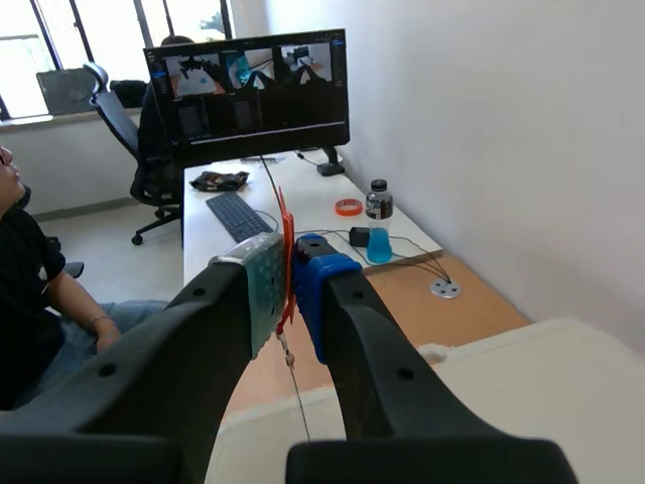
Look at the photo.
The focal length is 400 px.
Need depth of the thin orange handle at pixel (286, 248) from the camera.
Options: 12.8 centimeters | 5.9 centimeters | 18.9 centimeters | 8.7 centimeters
12.8 centimeters
depth of the surface at (226, 23)
Options: 315.8 centimeters | 514.0 centimeters | 194.0 centimeters
315.8 centimeters
Find the distance between the surface at (454, 296) and the camera.
Options: 93.1 centimeters | 45.0 centimeters
93.1 centimeters
Give me the range from the camera to the surface at (177, 48).
Options: 114.9 centimeters | 55.9 centimeters
114.9 centimeters
Which is nearer in depth, the surface at (183, 78) or the surface at (302, 417)?
Options: the surface at (183, 78) | the surface at (302, 417)
the surface at (302, 417)
Which is closer: the surface at (370, 244), the surface at (245, 169)?
Options: the surface at (245, 169) | the surface at (370, 244)
the surface at (370, 244)
The thin orange handle at pixel (286, 248) from the surface at (454, 296), distance?
Options: 55.7 centimeters | 87.1 centimeters
87.1 centimeters
